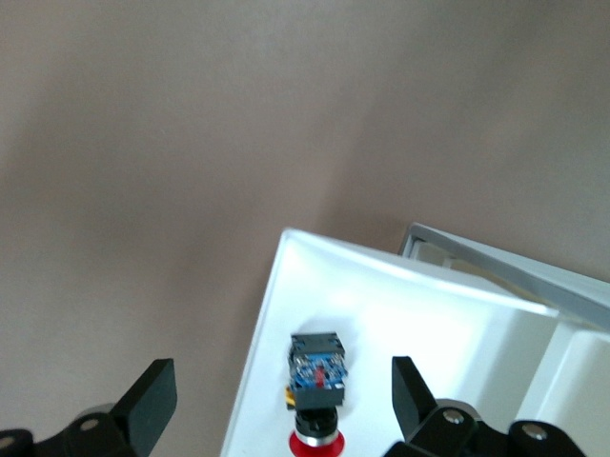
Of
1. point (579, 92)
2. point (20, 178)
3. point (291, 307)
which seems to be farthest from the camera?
point (579, 92)

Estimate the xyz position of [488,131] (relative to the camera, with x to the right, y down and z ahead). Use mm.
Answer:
(193, -105, 390)

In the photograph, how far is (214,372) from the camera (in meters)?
0.41

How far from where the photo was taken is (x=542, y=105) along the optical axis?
15.43 inches

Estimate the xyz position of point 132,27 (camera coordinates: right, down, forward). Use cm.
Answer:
(-15.6, -18.1, 32.6)

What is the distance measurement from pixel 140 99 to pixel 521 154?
396mm

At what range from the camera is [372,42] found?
14.02 inches

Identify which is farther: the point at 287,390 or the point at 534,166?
the point at 534,166

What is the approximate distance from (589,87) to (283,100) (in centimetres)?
33.2

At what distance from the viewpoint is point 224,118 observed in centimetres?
35.3

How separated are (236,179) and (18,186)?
0.664ft

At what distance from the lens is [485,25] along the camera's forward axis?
14.42 inches

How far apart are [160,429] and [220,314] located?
10.42 inches

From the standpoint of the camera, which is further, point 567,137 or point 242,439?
point 567,137

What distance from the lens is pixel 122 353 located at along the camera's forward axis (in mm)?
391

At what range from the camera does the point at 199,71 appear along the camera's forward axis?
342 mm

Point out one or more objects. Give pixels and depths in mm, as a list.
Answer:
- button [316,385]: 230 mm
- drawer floor [419,305]: 256 mm

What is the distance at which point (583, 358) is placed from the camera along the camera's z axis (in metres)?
0.26
